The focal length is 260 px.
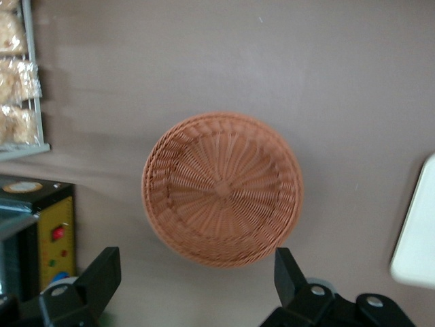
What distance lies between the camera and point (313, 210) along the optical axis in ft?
1.719

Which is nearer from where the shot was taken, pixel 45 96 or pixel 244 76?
pixel 244 76

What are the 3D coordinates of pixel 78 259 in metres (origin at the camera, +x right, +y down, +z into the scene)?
(-0.322, 0.211, 0.596)

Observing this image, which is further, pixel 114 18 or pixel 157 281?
pixel 157 281

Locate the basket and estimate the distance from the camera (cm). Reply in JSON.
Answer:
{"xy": [222, 189], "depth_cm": 51.5}

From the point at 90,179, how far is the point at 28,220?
0.141 meters

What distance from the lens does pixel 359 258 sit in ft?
1.768

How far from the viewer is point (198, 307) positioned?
0.598 meters

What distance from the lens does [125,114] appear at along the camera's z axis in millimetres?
514

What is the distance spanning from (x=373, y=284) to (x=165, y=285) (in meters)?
0.448

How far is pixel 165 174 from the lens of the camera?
20.10 inches

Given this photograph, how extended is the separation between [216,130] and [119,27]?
0.852 ft

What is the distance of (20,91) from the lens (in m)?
0.484

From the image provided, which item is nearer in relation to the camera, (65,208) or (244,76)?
(244,76)

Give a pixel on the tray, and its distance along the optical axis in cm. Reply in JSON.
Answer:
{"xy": [415, 246], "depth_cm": 51.9}

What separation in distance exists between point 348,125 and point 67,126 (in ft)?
1.796

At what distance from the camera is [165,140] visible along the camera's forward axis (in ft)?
1.516

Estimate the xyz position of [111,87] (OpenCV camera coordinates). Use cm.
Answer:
(-20.7, -15.3, 50.5)

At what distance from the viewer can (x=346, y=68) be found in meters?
0.462
